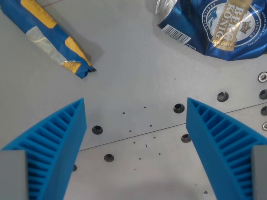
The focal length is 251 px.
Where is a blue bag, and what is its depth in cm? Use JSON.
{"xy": [55, 37], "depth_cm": 33.5}
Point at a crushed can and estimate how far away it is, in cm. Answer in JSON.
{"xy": [221, 27], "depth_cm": 32.6}
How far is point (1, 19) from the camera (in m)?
0.348
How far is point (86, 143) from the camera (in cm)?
43.5
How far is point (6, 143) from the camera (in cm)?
43.4
